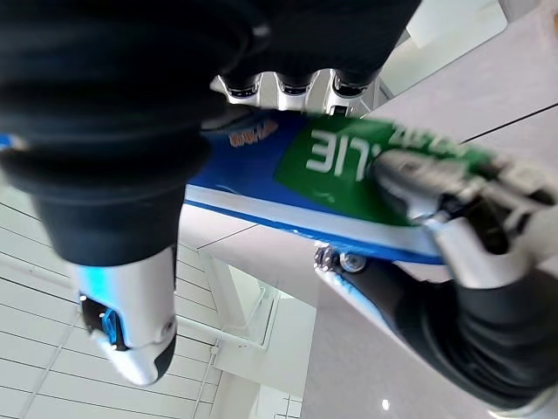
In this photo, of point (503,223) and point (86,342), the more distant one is point (86,342).
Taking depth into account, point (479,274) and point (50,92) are 0.14 meters apart.
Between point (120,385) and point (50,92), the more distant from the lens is point (120,385).
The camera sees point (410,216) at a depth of 0.11 meters.
